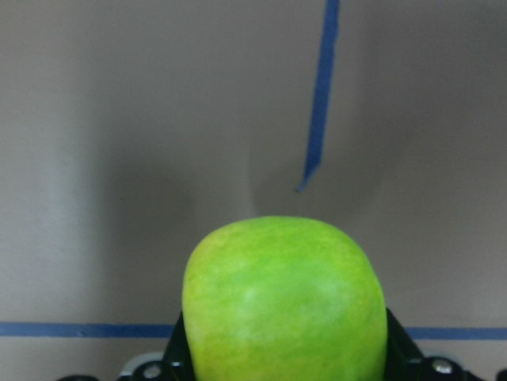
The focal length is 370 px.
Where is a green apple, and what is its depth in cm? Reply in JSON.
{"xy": [283, 303], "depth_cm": 13.9}
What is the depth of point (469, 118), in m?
0.236
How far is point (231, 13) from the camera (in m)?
0.212
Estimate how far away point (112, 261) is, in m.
0.232
